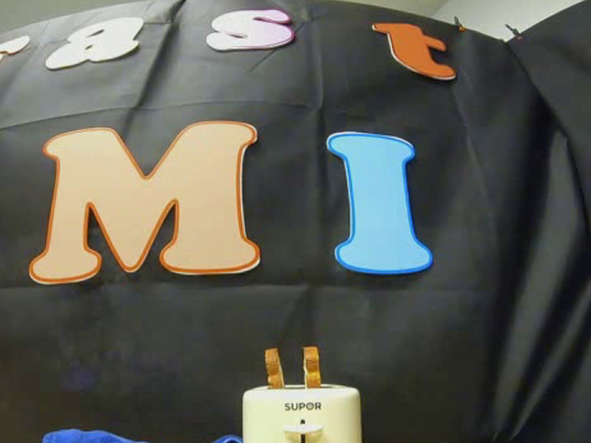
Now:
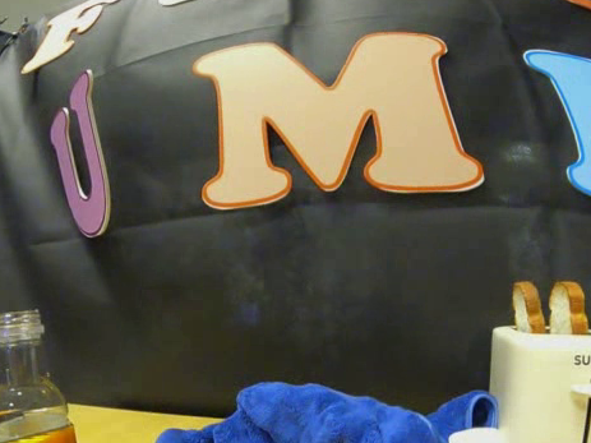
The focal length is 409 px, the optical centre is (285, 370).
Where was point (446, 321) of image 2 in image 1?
[219, 381]
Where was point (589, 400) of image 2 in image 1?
[301, 436]
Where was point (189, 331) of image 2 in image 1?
[11, 386]
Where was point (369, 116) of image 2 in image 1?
[172, 205]
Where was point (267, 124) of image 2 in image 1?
[89, 208]
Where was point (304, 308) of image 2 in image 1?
[102, 369]
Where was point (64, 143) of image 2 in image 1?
out of view
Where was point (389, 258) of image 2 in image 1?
[172, 328]
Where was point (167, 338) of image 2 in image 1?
out of view
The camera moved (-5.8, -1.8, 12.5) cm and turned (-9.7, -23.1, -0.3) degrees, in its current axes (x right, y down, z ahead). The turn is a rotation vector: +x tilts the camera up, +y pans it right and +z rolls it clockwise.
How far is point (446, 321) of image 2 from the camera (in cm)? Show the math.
Same point in image 1: (219, 381)
Lens distortion: too large to triangulate
Depth ≈ 51.4 cm
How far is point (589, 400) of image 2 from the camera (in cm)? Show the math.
Same point in image 1: (301, 436)
Lens distortion: too large to triangulate
Depth ≈ 25.8 cm
